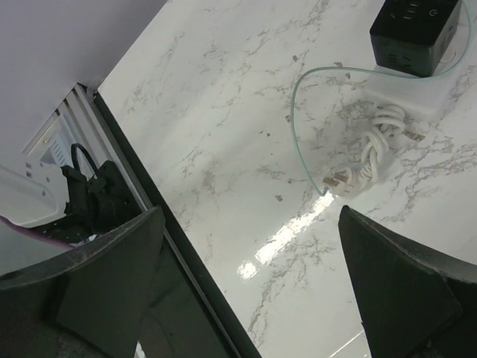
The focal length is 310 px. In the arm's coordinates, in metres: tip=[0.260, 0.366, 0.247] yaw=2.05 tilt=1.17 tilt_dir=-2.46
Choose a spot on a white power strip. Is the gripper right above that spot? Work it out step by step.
White power strip: pixel (421, 99)
Where the gripper would land: (340, 237)
Gap right in the image ≈ 0.098 m
Gap up in the image ≈ 0.132 m
Image right, in the arm's axes = (cos(yaw), sin(yaw)) = (cos(2.05), sin(2.05)) = (-0.461, 0.887)
Image up, in the arm's axes = (-sin(yaw), cos(yaw)) = (-0.887, -0.461)
Move = gap right × image right + gap up × image up = 0.098 × (-0.461, 0.887) + 0.132 × (-0.887, -0.461) = (-0.162, 0.026) m
New position = tip + move = (0.260, 0.366) + (-0.162, 0.026) = (0.098, 0.392) m
Distance to move = √((-0.162)² + 0.026²) = 0.164 m
Lined up (within 0.02 m)? 0.164 ≥ 0.02, so no
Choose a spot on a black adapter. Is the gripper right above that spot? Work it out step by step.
Black adapter: pixel (412, 31)
Where the gripper would land: (340, 237)
Gap right in the image ≈ 0.093 m
Gap up in the image ≈ 0.167 m
Image right, in the arm's axes = (cos(yaw), sin(yaw)) = (cos(2.05), sin(2.05)) = (-0.461, 0.887)
Image up, in the arm's axes = (-sin(yaw), cos(yaw)) = (-0.887, -0.461)
Move = gap right × image right + gap up × image up = 0.093 × (-0.461, 0.887) + 0.167 × (-0.887, -0.461) = (-0.191, 0.006) m
New position = tip + move = (0.260, 0.366) + (-0.191, 0.006) = (0.069, 0.372) m
Distance to move = √((-0.191)² + 0.006²) = 0.191 m
Lined up (within 0.02 m)? 0.191 ≥ 0.02, so no
